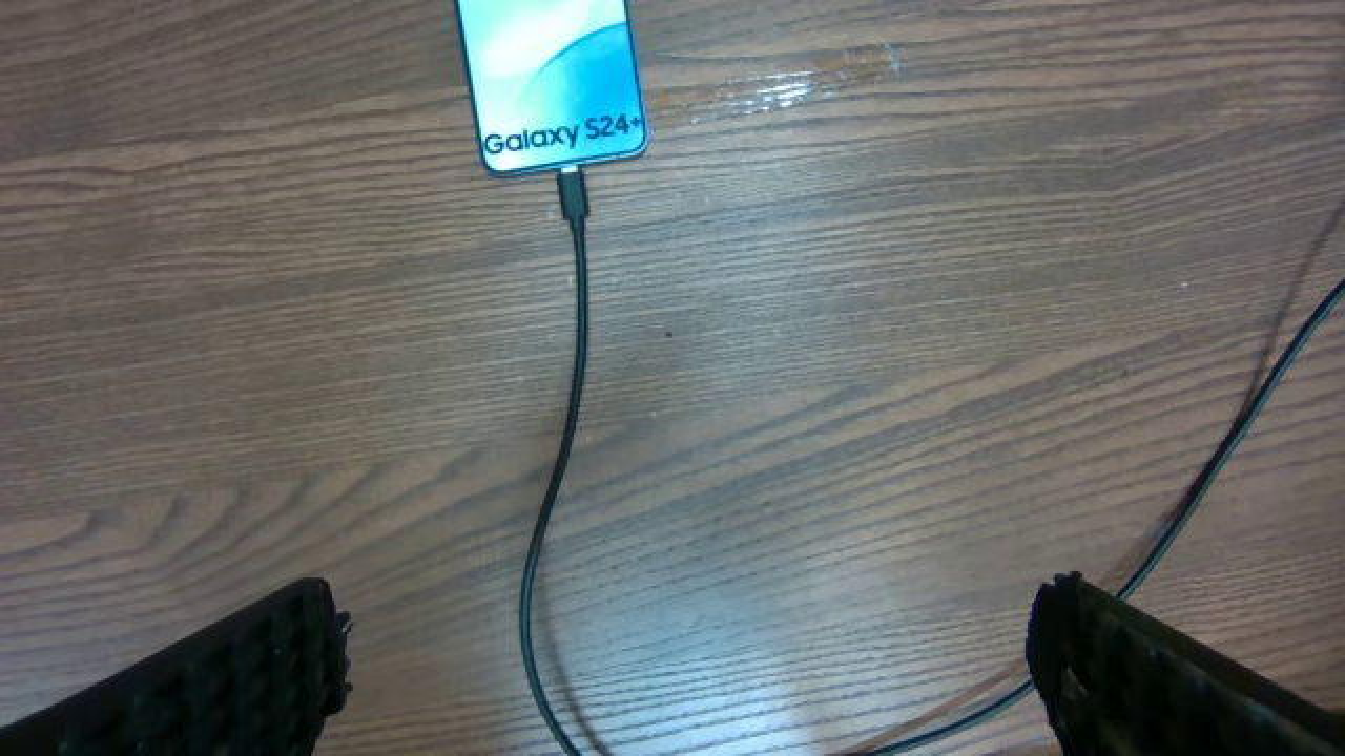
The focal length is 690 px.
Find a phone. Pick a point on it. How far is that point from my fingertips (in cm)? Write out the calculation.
Where the fingertips would meet: at (667, 620), depth: about 9.5 cm
Phone: at (549, 49), depth: about 29.7 cm
Ahead = object depth - fingertip depth = 29.7 - 9.5 = 20.2 cm
Right of the fingertips: about -5.4 cm
Down from the fingertips: about -17.8 cm
Distance = sqrt(ahead^2 + right^2 + down^2) = sqrt(20.2^2 + (-5.4)^2 + (-17.8)^2) = 27.5 cm
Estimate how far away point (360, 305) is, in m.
0.31
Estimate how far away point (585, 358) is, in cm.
31.5
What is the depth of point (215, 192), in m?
0.31
